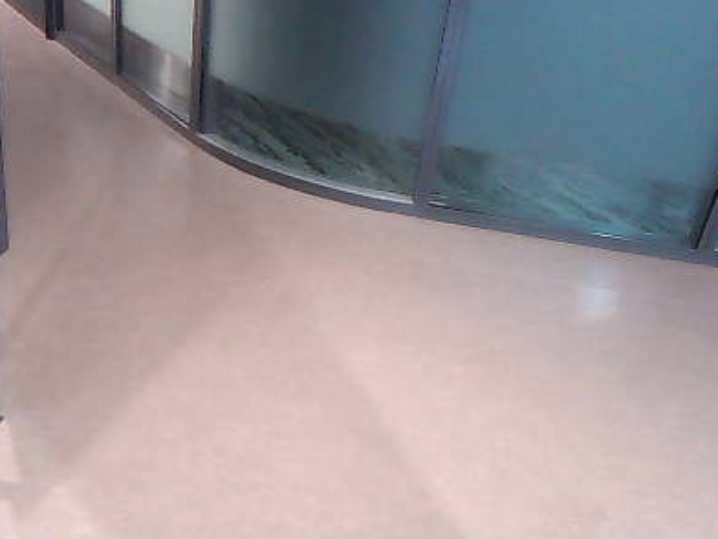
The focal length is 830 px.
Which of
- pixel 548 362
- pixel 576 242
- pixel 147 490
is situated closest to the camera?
pixel 147 490

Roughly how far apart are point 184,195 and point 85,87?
104.0cm

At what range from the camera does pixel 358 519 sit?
53.15 inches

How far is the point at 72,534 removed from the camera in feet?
4.08

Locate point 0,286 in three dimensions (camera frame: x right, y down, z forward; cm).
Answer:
(-79.1, 4.1, 186.8)

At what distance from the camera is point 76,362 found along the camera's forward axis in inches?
64.90

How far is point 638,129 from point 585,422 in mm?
1123

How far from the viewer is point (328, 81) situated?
254.0 cm

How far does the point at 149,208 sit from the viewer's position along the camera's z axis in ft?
7.74

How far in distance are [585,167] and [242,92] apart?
3.584 ft

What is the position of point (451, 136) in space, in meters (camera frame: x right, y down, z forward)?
(0.281, -0.400, 2.552)

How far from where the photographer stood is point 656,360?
2007 mm

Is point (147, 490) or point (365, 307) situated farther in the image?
point (365, 307)

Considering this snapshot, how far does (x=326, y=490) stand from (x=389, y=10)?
1499mm

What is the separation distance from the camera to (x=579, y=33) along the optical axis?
93.74 inches

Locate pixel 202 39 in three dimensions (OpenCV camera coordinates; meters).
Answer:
(-0.498, -0.729, 2.742)

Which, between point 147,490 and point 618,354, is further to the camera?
point 618,354

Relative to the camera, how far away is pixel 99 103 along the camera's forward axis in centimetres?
311.8

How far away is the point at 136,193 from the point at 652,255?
159.2 centimetres

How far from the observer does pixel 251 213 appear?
8.006 ft

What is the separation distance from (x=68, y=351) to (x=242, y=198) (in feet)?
3.11

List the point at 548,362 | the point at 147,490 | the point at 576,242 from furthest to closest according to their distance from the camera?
the point at 576,242 > the point at 548,362 > the point at 147,490

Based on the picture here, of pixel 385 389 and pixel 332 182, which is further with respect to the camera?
pixel 332 182
